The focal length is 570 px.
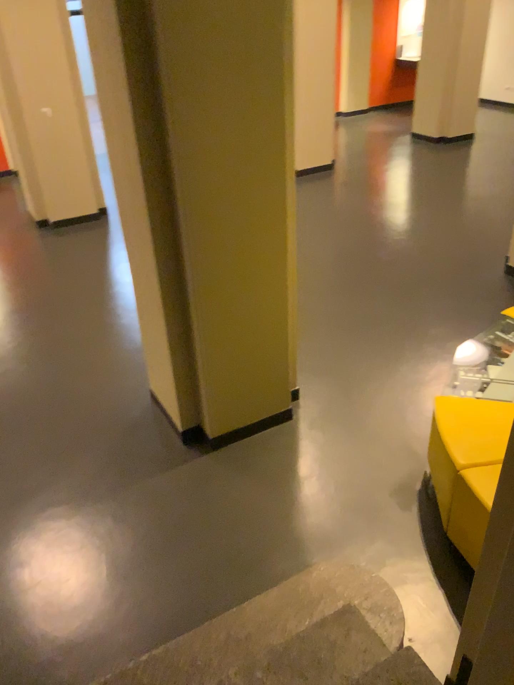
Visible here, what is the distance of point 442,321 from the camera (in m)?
4.41

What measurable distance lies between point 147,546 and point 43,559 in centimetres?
50

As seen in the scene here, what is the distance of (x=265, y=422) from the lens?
3.47m

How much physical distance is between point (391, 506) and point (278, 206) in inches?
63.6

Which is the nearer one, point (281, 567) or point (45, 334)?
point (281, 567)

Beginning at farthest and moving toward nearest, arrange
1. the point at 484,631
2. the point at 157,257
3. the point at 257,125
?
the point at 157,257
the point at 257,125
the point at 484,631

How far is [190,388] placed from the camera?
10.5ft

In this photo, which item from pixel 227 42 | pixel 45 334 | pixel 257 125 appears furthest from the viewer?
pixel 45 334

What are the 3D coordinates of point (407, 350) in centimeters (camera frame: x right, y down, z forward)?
(108, 11, 409)

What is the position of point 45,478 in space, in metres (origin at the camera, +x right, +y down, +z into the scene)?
(-1.17, 0.80, 3.19)

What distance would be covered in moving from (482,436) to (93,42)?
2.45 meters

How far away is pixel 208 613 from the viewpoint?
2459 mm

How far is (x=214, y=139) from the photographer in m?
2.49

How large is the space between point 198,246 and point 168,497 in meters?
1.34

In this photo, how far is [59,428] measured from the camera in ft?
11.7

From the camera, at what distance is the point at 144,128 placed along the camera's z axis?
246 cm

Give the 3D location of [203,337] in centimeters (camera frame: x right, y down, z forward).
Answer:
(-27, 1, 296)

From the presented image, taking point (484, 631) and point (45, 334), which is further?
point (45, 334)

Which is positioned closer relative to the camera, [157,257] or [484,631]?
[484,631]

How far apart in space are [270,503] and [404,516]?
2.22 ft

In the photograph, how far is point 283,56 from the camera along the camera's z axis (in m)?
2.49

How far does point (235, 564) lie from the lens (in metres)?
2.65

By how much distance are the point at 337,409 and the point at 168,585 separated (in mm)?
1502
